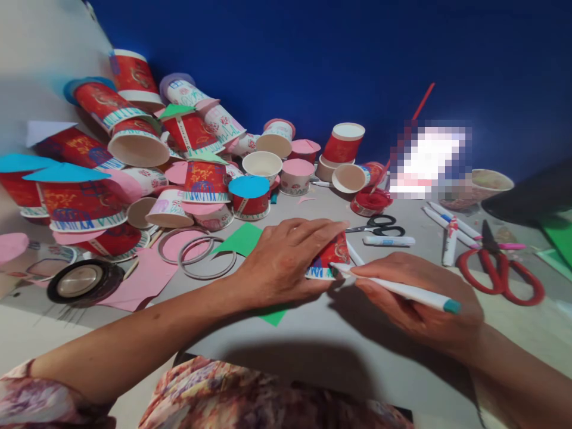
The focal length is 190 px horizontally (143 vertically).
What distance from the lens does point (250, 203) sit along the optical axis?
1.010ft

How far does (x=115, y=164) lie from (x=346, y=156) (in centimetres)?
38.5

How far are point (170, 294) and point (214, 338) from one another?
0.305 ft

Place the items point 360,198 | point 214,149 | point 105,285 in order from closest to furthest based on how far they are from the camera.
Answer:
point 105,285
point 214,149
point 360,198

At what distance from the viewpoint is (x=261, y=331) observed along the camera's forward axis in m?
0.235

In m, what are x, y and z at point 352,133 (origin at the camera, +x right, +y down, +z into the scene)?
(0.111, -0.183, 0.330)

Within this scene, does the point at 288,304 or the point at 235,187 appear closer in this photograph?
the point at 288,304

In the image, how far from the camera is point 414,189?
1.232 feet

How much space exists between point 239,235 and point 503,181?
1.551 feet

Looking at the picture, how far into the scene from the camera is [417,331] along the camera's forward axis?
161 mm

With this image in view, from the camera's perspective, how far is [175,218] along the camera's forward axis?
0.342m

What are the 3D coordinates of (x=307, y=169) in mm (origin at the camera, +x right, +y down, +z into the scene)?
(40, -111, 358)

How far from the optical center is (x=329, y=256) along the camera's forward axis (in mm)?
233

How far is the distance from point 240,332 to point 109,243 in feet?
0.766

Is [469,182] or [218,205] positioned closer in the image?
[218,205]

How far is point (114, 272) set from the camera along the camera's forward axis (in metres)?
0.252

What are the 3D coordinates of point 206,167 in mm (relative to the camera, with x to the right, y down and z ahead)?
(-113, -89, 266)

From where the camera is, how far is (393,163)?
397 millimetres

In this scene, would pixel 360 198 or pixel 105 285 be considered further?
pixel 360 198

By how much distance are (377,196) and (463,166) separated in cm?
14.0

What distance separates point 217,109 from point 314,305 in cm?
42.5

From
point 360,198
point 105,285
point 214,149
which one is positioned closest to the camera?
point 105,285

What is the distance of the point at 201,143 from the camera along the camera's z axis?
0.959ft
